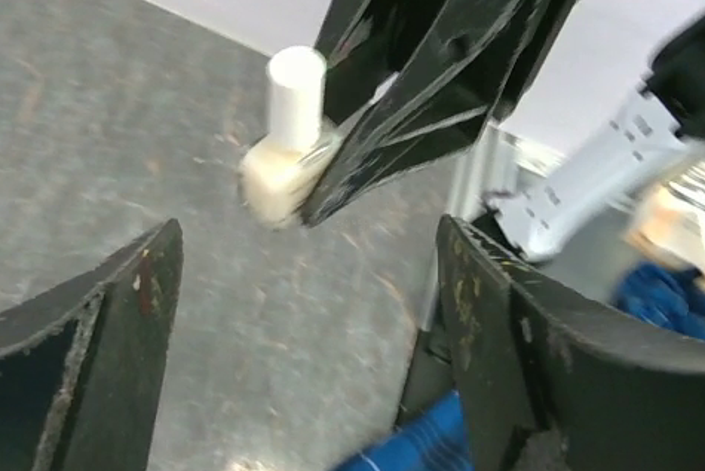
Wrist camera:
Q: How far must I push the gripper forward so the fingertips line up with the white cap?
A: 5 centimetres or so.
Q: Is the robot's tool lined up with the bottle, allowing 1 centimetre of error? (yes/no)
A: No
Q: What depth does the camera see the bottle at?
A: 19 centimetres, roughly.
